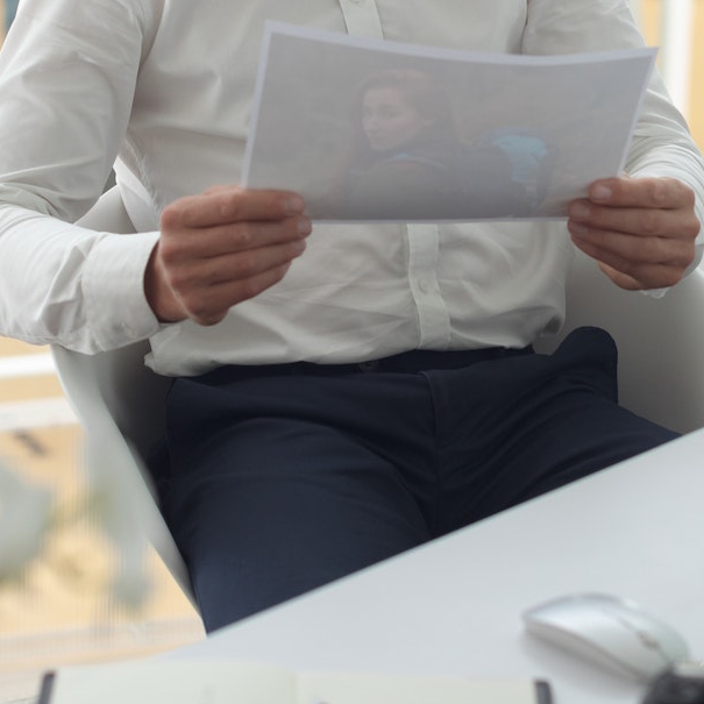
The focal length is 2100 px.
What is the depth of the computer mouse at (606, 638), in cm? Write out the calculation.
Edge pixels: (545, 602), (684, 664)
Physical span ≈ 9.4 cm
Apparent span = √((684 − 545)² + (664 − 602)²) = 152 px
Depth = focal length × physical span / apparent span = 2100 × 9.4 / 152 = 129.9 cm
